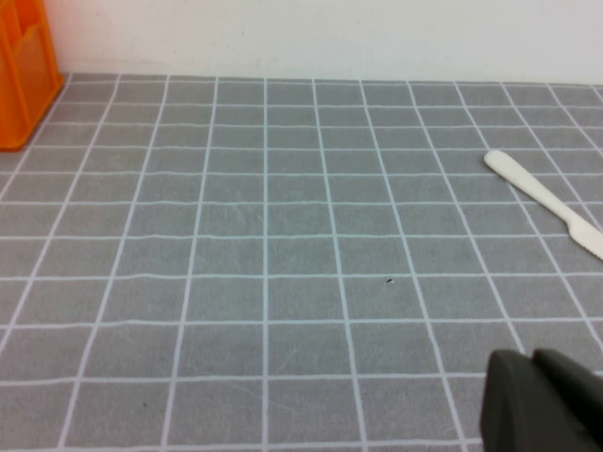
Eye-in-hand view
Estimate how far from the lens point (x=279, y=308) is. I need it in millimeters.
363 mm
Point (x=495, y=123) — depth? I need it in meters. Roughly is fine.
0.56 m
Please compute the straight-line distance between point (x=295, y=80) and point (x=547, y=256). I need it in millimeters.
315 mm
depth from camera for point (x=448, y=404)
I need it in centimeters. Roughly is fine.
32 cm
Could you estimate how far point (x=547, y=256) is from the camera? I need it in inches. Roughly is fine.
17 in
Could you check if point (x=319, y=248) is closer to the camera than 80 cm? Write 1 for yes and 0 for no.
1
